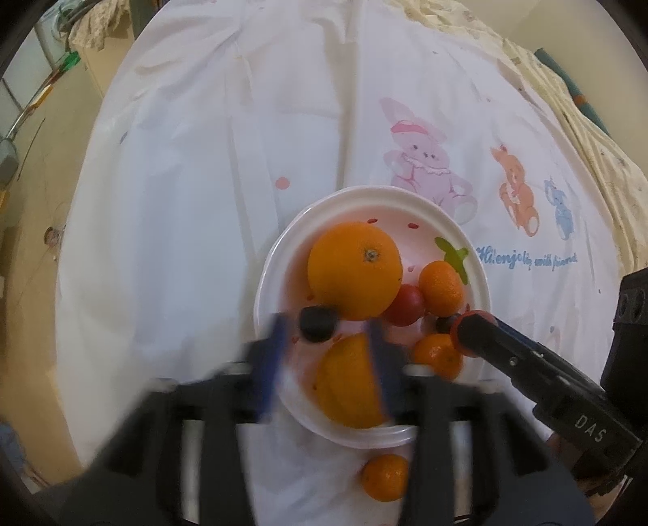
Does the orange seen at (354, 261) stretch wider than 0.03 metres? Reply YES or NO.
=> YES
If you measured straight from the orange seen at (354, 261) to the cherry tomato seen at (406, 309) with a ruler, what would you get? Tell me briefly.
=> Looks like 0.064 metres.
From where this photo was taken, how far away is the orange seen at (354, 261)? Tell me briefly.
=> Maybe 0.135 metres.
